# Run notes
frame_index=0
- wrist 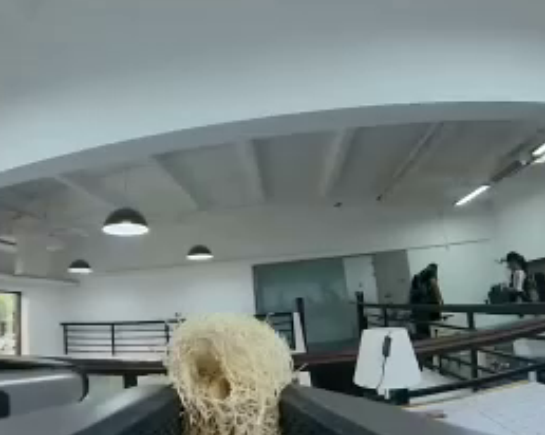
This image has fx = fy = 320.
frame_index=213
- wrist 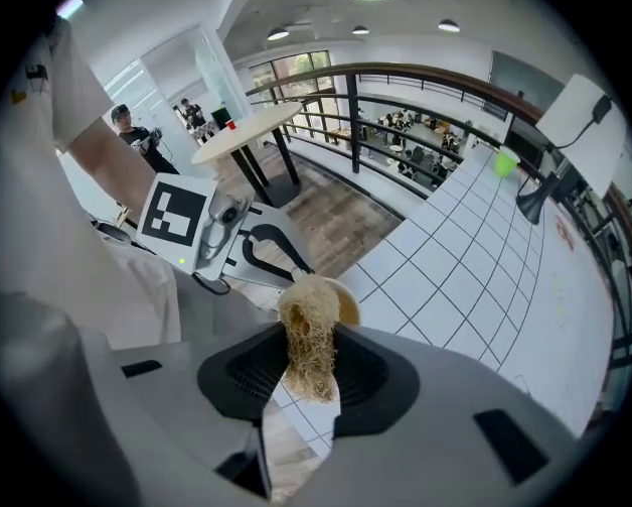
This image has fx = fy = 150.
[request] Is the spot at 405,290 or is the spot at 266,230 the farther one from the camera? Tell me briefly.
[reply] The spot at 405,290.
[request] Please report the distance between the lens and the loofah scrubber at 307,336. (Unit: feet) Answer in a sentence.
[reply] The depth is 0.3 ft.
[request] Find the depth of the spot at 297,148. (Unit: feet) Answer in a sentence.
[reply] The camera is 5.2 ft from the spot at 297,148.
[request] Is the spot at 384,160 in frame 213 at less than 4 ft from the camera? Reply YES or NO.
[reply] NO.
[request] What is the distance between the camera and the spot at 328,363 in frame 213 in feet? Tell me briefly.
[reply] Depth: 0.3 ft.
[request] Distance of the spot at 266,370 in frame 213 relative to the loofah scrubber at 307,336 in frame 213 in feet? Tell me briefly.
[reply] Somewhere around 0.1 ft.
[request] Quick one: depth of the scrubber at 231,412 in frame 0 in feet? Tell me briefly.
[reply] Somewhere near 0.3 ft.
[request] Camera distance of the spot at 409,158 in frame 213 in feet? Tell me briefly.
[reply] Depth: 7.2 ft.
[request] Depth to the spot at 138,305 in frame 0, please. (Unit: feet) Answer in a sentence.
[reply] The camera is 14.4 ft from the spot at 138,305 in frame 0.
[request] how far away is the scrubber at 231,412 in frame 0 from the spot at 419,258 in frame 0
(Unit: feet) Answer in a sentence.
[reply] That's roughly 16.7 ft.
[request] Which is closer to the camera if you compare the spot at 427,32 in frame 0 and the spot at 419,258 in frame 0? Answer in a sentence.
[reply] The spot at 427,32 in frame 0 is in front.
